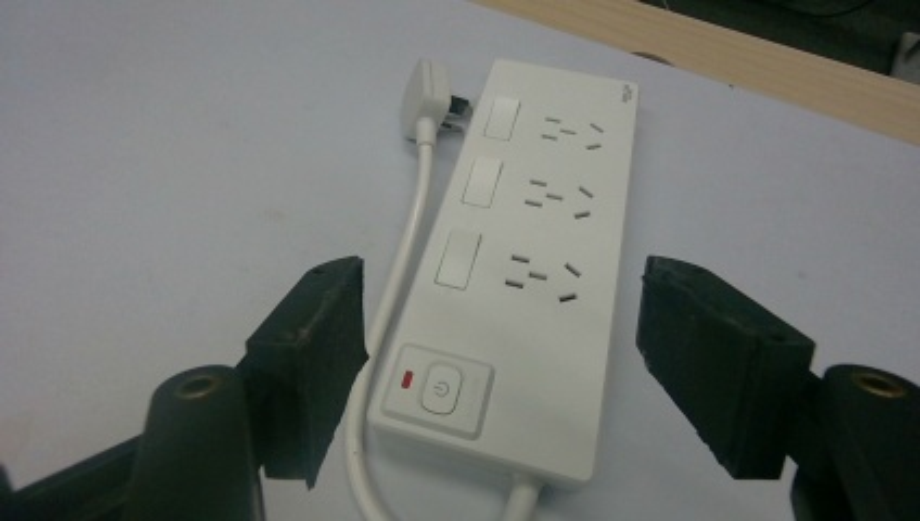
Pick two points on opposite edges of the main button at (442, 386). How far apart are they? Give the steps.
Real span: about 1.9 cm
Edges: (435, 414), (448, 365)
Span in the image = sqrt((448 - 435)^2 + (414 - 365)^2) = 51 px
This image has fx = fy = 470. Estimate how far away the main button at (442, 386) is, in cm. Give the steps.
Distance = focal length * real span / span in the image = 470 * 1.9 / 51 = 17.5 cm
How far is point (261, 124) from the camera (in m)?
0.287
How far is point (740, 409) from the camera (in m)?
0.072
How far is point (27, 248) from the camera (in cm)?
24.2
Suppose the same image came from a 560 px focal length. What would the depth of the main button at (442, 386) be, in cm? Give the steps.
Distance = focal length * real span / span in the image = 560 * 1.9 / 51 = 20.9 cm
